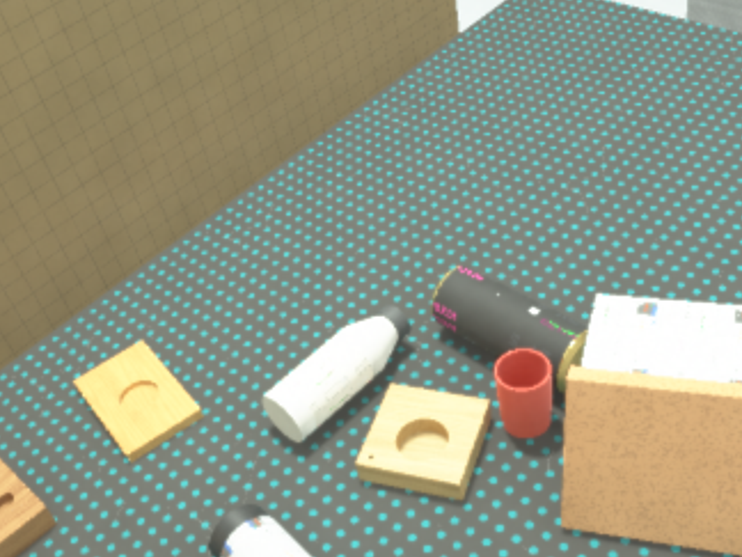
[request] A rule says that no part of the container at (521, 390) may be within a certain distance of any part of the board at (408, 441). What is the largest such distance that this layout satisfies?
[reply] 0.7 centimetres
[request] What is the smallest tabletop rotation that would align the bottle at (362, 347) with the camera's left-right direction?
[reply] 46 degrees
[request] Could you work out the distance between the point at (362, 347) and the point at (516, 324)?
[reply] 12.0 centimetres
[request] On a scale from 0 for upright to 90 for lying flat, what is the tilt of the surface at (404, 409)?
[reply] 89 degrees
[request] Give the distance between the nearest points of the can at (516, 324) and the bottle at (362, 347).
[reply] 2.0 centimetres
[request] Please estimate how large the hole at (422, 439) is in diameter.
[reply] 4.0 centimetres
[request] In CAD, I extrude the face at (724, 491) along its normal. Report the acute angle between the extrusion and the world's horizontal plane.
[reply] 19 degrees
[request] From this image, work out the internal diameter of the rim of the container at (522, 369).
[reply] 3.7 centimetres
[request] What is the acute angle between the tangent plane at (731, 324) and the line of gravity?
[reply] 90 degrees
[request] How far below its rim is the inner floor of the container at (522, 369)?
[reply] 5.3 centimetres
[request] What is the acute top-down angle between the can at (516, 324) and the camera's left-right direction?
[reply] 45 degrees
